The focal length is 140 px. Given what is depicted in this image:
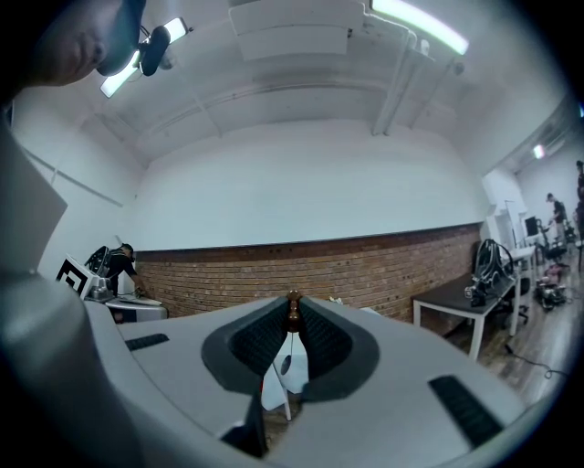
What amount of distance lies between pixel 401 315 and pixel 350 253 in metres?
0.851

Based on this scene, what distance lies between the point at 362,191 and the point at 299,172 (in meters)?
0.659

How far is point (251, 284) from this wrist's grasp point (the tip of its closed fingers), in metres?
1.284

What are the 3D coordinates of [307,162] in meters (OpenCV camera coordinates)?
(0.163, -0.734, 1.369)

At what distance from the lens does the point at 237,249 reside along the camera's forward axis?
1.339m

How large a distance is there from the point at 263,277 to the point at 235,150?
5.048 ft

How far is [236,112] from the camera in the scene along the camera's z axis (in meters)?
1.388

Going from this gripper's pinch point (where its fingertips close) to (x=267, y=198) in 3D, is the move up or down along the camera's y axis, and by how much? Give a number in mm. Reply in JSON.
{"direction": "up", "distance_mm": 367}

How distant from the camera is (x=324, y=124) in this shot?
4.958ft

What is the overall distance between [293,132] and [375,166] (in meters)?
1.058

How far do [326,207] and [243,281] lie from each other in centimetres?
106.0

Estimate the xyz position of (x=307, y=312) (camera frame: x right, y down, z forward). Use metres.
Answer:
(0.010, 0.054, 0.084)

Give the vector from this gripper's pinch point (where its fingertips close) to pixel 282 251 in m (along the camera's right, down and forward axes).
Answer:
(-0.090, 0.143, 1.192)

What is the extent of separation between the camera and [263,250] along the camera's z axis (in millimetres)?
1315

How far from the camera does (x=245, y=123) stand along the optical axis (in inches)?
61.23

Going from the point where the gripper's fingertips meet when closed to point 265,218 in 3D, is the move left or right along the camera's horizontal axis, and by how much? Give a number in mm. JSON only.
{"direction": "left", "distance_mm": 248}

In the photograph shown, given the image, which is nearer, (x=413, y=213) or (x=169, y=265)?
(x=413, y=213)

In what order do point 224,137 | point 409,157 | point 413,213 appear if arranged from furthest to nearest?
point 224,137
point 409,157
point 413,213

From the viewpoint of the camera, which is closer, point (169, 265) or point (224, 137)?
point (169, 265)

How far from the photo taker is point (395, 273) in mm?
1141

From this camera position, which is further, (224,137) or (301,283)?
(224,137)

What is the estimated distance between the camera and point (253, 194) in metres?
1.328

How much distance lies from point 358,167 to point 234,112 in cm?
168.3

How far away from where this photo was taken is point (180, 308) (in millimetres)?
1217

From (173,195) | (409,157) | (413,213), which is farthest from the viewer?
(173,195)

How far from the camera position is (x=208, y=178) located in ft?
4.740

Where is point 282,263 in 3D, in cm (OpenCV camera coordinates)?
(-9.6, 30.5, 127.0)
